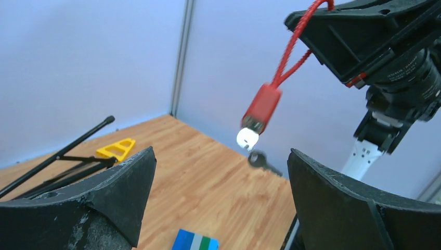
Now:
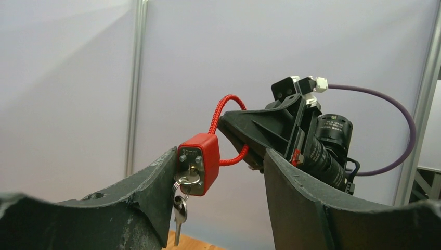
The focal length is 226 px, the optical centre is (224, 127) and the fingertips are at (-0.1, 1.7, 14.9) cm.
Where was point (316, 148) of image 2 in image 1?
[416, 60]
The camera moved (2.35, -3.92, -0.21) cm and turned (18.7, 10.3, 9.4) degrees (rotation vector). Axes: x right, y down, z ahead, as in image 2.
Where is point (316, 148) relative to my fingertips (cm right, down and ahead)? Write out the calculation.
Same point in image 1: (416, 60)
Lens distortion: small
With the camera's turn undone = (416, 60) rotated by (-18.7, -10.3, -9.4) degrees = (342, 116)
Parallax in y = 116 - 148 = -32 px
Pixels from centre = 116 - 127 = -11 px
Depth = (focal length * move down - pixels from centre * move ahead) / parallax = (226 * (-3.92) - (-11) * (-0.21)) / (-32) = (-885.92 - 2.31) / (-32) = -888.23 / (-32) = 27.8 cm
Right of the camera = (x - centre x) * depth / focal length = (316 - 224) * 27.8 / 226 = 11.3 cm
Down from the camera = (y - centre y) * depth / focal length = (148 - 127) * 27.8 / 226 = 2.6 cm
From the fingertips = (right, down, depth) - fingertips = (11.3, 2.6, 27.8) - (-0.1, 1.7, 14.9) = (11.4, 0.9, 12.9) cm
Between the fingers? no
